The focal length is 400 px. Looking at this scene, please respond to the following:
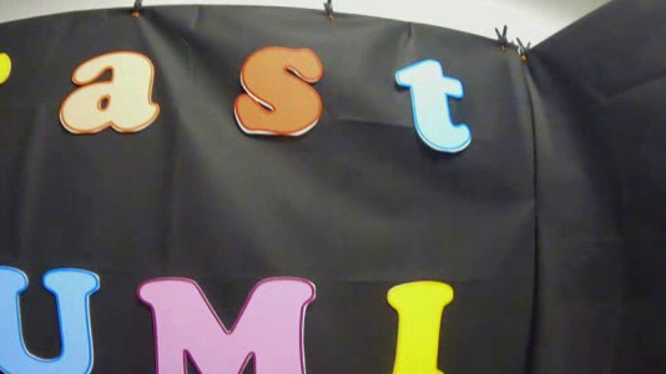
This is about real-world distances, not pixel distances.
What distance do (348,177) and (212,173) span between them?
269mm

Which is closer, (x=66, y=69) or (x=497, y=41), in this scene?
(x=66, y=69)

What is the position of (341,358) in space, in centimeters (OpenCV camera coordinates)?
(2.0, 37.5, 70.6)

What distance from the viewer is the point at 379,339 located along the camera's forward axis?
733 mm

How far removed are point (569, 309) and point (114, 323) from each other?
999 millimetres

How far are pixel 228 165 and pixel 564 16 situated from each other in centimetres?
143.0

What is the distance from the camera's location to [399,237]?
0.80 m

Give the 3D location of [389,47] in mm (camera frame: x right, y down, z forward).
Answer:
(140, -385, 909)

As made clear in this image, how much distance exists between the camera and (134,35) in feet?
2.58

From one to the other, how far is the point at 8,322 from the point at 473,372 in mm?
1021

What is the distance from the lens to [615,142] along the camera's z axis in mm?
734

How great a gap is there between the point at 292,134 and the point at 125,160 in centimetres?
34.5

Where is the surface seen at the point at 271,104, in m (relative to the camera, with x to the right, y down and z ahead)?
(-0.125, -0.198, 0.809)

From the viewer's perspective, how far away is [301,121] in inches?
32.02

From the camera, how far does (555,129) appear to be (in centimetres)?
91.2

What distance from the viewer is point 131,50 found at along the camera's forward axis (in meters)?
0.78

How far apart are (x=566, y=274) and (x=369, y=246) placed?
0.51 metres

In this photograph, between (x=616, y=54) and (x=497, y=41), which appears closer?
(x=616, y=54)

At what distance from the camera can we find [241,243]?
73.1 centimetres

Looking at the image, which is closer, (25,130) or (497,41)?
(25,130)

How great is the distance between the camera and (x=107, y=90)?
0.75 m
